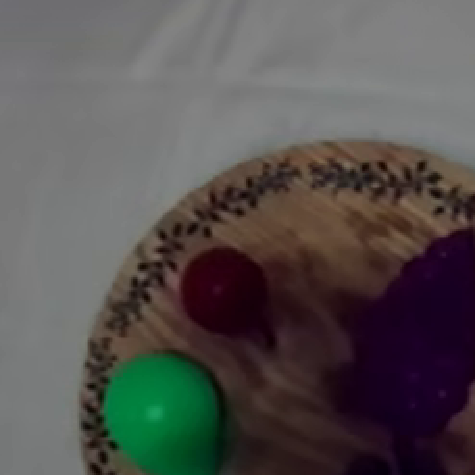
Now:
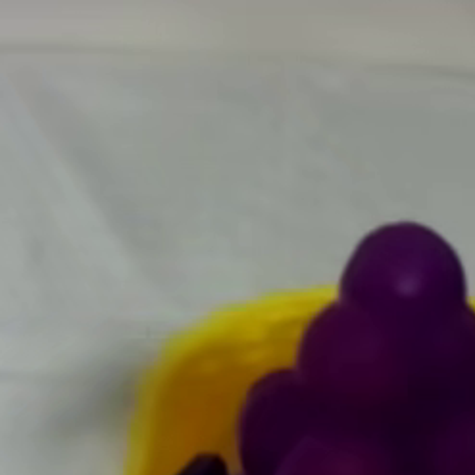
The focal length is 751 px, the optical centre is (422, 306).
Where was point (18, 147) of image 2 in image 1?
out of view
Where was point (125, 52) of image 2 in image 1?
out of view
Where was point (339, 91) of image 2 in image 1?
out of view
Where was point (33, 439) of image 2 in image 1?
out of view
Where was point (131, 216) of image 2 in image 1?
out of view
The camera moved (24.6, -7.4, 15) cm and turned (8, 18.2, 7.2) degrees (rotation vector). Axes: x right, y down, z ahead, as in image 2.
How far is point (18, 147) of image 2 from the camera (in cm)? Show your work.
Match in image 1: out of view, so can't triangulate
Depth ≈ 35.4 cm
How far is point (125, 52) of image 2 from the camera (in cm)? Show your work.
Match in image 1: out of view, so can't triangulate
Depth ≈ 38.7 cm
